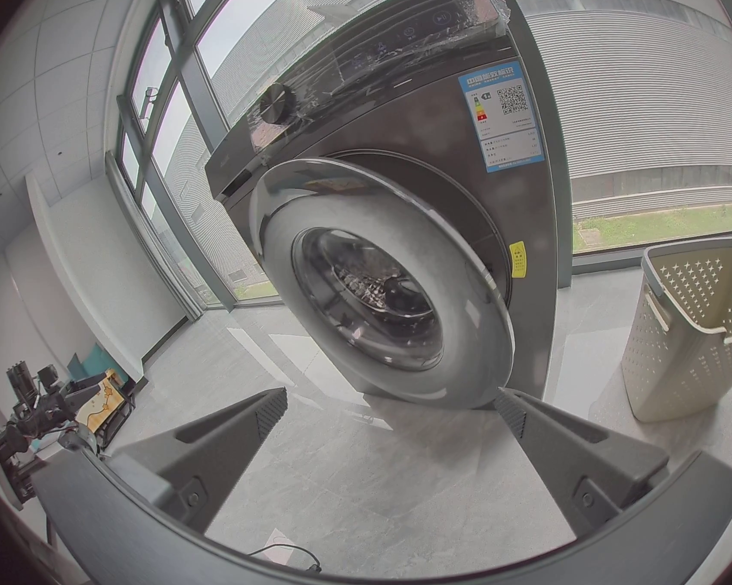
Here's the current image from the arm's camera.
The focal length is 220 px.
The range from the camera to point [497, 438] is 457 mm.
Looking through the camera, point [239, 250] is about 1772 mm away.
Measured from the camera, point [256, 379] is 1138 mm away.
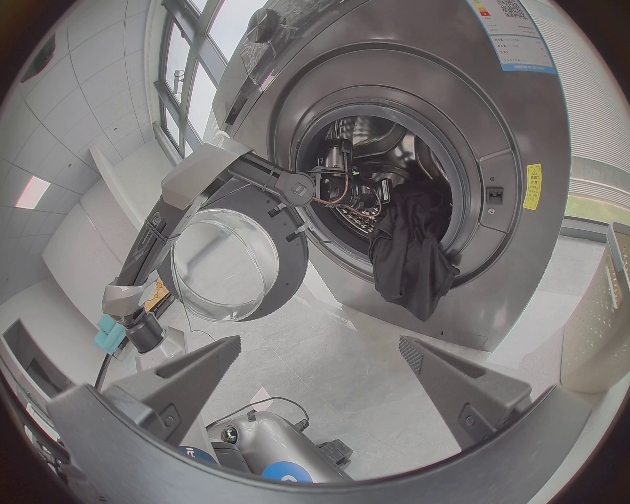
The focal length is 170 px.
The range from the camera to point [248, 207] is 369 mm.
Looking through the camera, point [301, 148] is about 275 mm away.
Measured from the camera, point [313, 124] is 227 mm away.
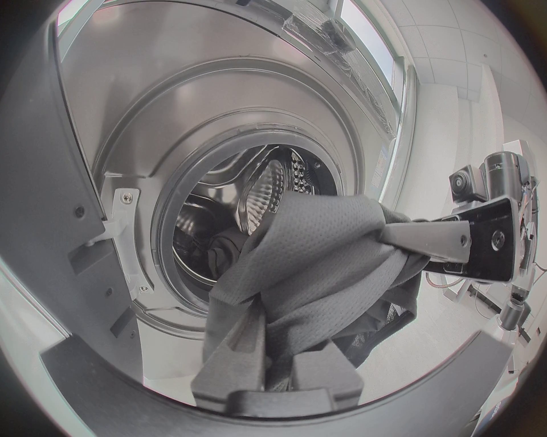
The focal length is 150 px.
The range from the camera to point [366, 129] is 219 mm.
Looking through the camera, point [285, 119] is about 148 mm away.
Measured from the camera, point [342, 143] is 207 mm away.
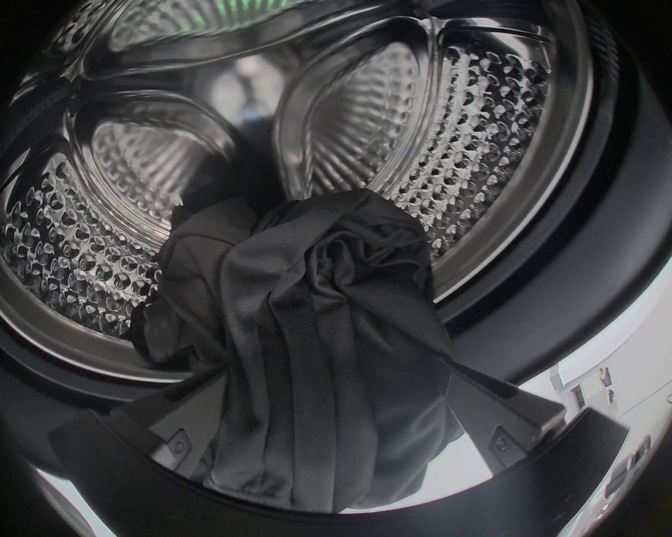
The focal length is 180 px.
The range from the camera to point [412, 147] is 246 mm.
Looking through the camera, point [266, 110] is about 136 mm away.
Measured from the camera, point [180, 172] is 168 mm away.
